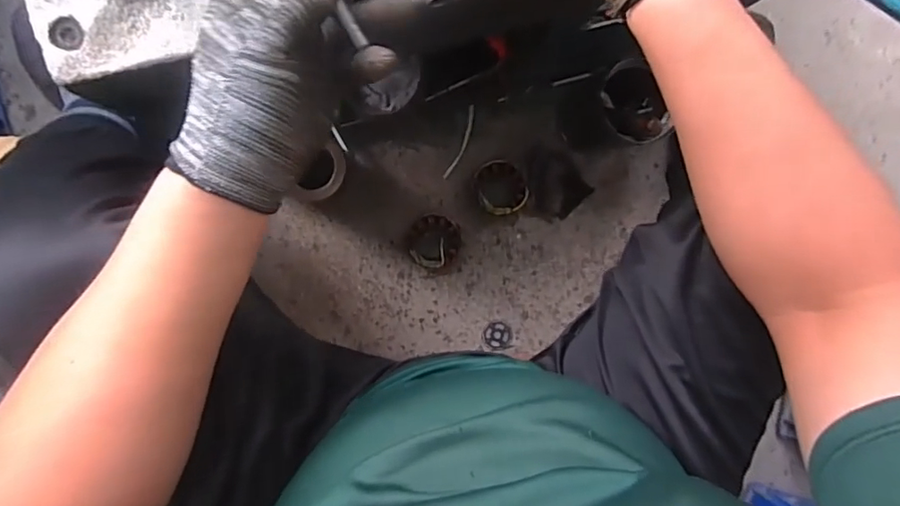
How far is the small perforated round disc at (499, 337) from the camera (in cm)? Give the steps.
Edges: (482, 336), (513, 336)
Physical size ≈ 5.2 cm
Apparent size = 513 − 482 = 31 px
Focal length ≈ 530 px
Distance from the camera = focal length × physical size ÷ apparent size = 530 × 5.2 ÷ 31 = 88.9 cm
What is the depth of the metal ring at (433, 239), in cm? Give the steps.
Edges: (433, 213), (433, 271)
Physical size ≈ 9.1 cm
Apparent size = 271 − 213 = 58 px
Distance from the camera = focal length × physical size ÷ apparent size = 530 × 9.1 ÷ 58 = 83.2 cm
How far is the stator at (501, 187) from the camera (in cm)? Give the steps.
Edges: (501, 159), (501, 216)
Physical size ≈ 9.0 cm
Apparent size = 216 − 159 = 57 px
Distance from the camera = focal length × physical size ÷ apparent size = 530 × 9.0 ÷ 57 = 83.7 cm
